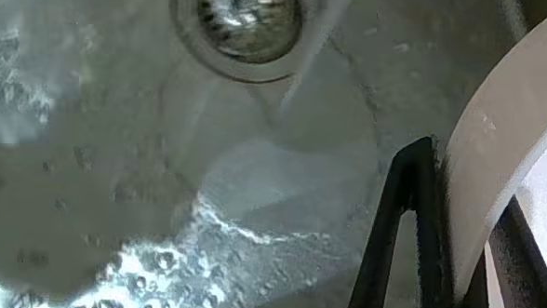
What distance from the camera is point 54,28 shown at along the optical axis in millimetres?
459

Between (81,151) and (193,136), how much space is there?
7.6 centimetres

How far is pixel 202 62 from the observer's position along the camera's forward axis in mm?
477

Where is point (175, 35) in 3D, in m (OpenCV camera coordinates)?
(-0.070, -0.088, 0.476)

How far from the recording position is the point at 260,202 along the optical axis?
464 mm

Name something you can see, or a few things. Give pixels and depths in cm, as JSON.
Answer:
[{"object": "drain strainer", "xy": [247, 6], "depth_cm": 49.1}, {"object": "sink", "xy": [88, 154], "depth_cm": 44.9}]

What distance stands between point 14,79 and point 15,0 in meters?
0.06

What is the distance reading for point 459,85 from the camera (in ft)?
1.67

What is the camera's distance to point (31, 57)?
0.45 meters

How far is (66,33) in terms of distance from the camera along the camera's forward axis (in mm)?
461

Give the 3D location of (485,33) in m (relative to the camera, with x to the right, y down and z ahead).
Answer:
(0.188, -0.108, 0.520)

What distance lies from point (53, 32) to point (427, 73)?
0.937 ft

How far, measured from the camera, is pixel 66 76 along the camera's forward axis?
17.94 inches

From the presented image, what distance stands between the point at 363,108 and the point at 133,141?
177 mm

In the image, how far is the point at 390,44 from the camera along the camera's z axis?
19.85 inches
